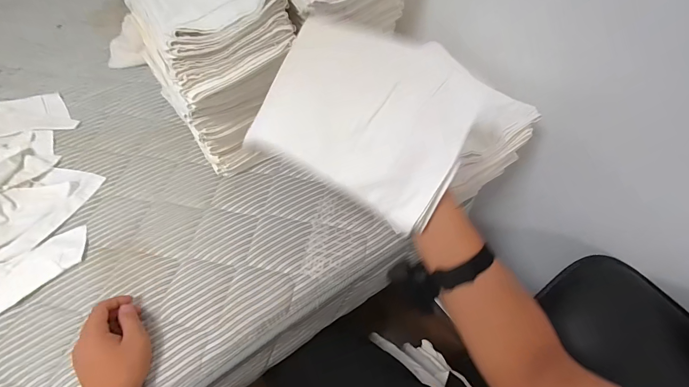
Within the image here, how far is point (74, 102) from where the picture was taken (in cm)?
79.9

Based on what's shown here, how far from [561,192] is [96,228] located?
869 millimetres

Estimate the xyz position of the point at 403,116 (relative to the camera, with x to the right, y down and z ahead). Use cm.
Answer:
(6.4, -8.3, 36.3)

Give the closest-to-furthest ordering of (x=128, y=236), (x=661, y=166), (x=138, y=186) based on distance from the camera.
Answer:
(x=661, y=166) < (x=128, y=236) < (x=138, y=186)

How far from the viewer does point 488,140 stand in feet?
1.669

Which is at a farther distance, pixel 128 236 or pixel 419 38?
pixel 419 38

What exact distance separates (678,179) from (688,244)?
0.107 metres

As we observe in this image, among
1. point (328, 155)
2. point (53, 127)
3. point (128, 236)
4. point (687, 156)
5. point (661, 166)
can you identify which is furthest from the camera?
point (53, 127)

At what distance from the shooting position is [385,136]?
36.5 cm

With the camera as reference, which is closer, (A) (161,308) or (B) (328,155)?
(B) (328,155)

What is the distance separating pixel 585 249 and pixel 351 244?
1.531 feet

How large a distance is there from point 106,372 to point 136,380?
36 mm

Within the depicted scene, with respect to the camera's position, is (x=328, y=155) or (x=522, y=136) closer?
(x=328, y=155)

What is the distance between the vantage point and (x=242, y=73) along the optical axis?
21.41 inches

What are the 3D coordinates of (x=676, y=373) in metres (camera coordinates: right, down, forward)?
(0.483, 0.262, 0.477)

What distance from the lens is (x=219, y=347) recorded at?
1.625 ft

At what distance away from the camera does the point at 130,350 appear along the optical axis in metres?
0.454

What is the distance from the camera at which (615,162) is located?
534mm

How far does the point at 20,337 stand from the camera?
513mm

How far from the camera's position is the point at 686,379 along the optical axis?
470 millimetres

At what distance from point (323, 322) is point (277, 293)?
0.437 feet

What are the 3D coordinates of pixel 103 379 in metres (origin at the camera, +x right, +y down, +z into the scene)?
(-0.290, 0.224, 0.426)

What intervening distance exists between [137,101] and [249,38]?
424 mm
